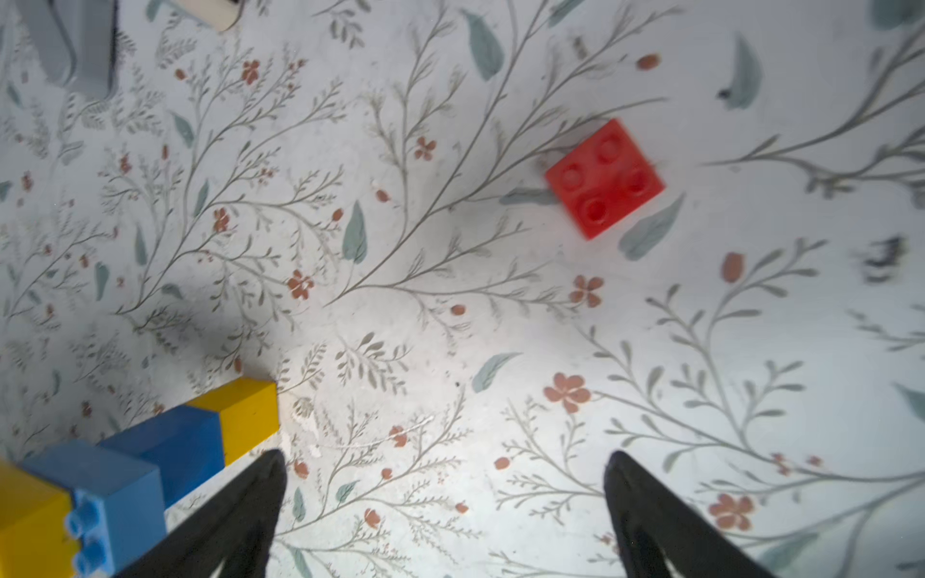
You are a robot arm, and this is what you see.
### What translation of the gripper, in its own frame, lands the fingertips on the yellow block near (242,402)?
Move the gripper 12.8 centimetres to the left, 6.2 centimetres down and 8.4 centimetres forward.

